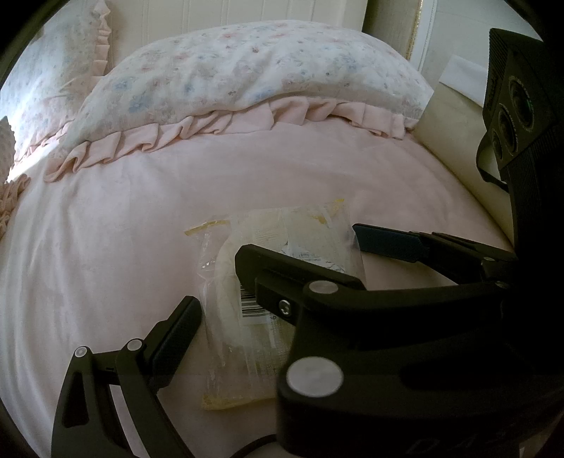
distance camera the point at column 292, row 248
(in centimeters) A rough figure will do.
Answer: 10
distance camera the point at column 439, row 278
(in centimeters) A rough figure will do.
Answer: 12
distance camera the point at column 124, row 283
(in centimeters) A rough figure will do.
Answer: 10
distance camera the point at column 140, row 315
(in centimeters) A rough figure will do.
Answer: 9
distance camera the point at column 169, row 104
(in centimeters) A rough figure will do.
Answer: 18
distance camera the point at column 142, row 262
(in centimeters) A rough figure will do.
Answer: 11
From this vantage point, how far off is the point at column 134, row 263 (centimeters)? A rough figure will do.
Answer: 10
